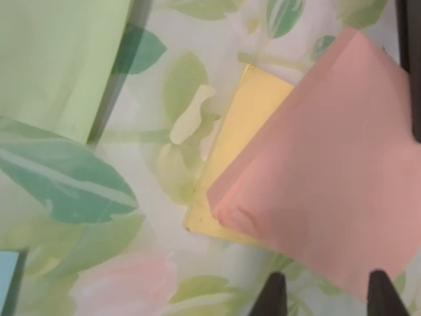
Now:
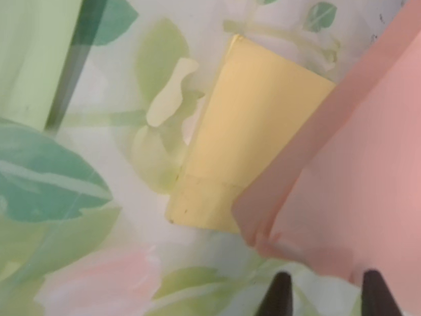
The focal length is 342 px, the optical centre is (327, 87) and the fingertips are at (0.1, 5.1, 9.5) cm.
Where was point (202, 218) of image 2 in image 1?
[215, 228]
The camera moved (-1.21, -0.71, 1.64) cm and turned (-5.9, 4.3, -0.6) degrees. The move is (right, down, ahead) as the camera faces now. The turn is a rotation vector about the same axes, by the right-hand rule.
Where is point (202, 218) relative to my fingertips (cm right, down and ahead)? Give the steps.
Match in image 1: (215, 228)
Lens distortion: small
Corrected for the turn = (215, 228) rotated by (5.9, -4.3, 0.6) degrees = (189, 190)
Parallax in y = 190 - 218 = -28 px
Pixels from centre = 190 - 87 = 103 px
Depth = (focal length * move down - pixels from centre * move ahead) / parallax = (342 * (-0.71) - 103 * 1.64) / (-28) = (-242.82 - 168.92) / (-28) = -411.74 / (-28) = 14.7 cm
Right of the camera ~ -5.4 cm
Down from the camera ~ 5.2 cm
Offset = (right, down, depth) - fingertips = (-5.4, 5.2, 14.7) - (0.1, 5.1, 9.5) = (-5.5, 0.1, 5.2) cm
Between the fingers? no
